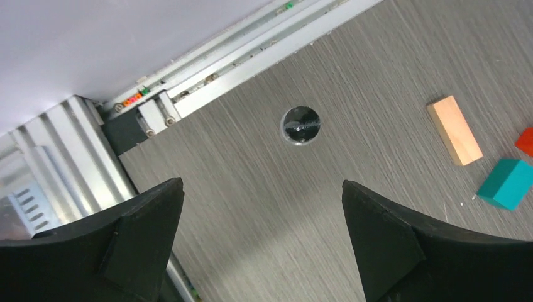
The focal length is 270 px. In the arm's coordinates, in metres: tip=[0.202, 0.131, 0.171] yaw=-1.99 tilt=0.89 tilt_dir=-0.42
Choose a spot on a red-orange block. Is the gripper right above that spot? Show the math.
Red-orange block: pixel (524, 143)
Going straight down, the gripper lands at: (263, 171)
Error right in the image ≈ 0.285 m
Error up in the image ≈ 0.031 m
Image right, in the arm's axes = (cos(yaw), sin(yaw)) = (cos(-1.99), sin(-1.99)) = (-0.407, -0.913)
Image up, in the arm's axes = (-sin(yaw), cos(yaw)) = (0.913, -0.407)
Move = error right · image right + error up · image up = 0.285 · (-0.407, -0.913) + 0.031 · (0.913, -0.407) = (-0.088, -0.273) m
New position = tip + move = (0.202, 0.131) + (-0.088, -0.273) = (0.114, -0.142) m
Length of the move = √((-0.088)² + (-0.273)²) = 0.287 m
Lined up (within 0.02 m)? 0.287 ≥ 0.02, so no
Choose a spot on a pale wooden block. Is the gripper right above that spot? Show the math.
Pale wooden block: pixel (445, 110)
Going straight down, the gripper lands at: (263, 171)
Error right in the image ≈ 0.197 m
Error up in the image ≈ 0.066 m
Image right, in the arm's axes = (cos(yaw), sin(yaw)) = (cos(-1.99), sin(-1.99)) = (-0.407, -0.913)
Image up, in the arm's axes = (-sin(yaw), cos(yaw)) = (0.913, -0.407)
Move = error right · image right + error up · image up = 0.197 · (-0.407, -0.913) + 0.066 · (0.913, -0.407) = (-0.020, -0.207) m
New position = tip + move = (0.202, 0.131) + (-0.020, -0.207) = (0.182, -0.076) m
Length of the move = √((-0.020)² + (-0.207)²) = 0.208 m
Lined up (within 0.02 m)? 0.208 ≥ 0.02, so no
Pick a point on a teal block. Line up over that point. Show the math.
Teal block: pixel (508, 184)
Going straight down, the gripper lands at: (263, 171)
Error right in the image ≈ 0.255 m
Error up in the image ≈ -0.012 m
Image right, in the arm's axes = (cos(yaw), sin(yaw)) = (cos(-1.99), sin(-1.99)) = (-0.407, -0.913)
Image up, in the arm's axes = (-sin(yaw), cos(yaw)) = (0.913, -0.407)
Move = error right · image right + error up · image up = 0.255 · (-0.407, -0.913) + (-0.012) · (0.913, -0.407) = (-0.115, -0.228) m
New position = tip + move = (0.202, 0.131) + (-0.115, -0.228) = (0.087, -0.097) m
Length of the move = √((-0.115)² + (-0.228)²) = 0.255 m
Lined up before moving (within 0.02 m)? 0.255 ≥ 0.02, so no
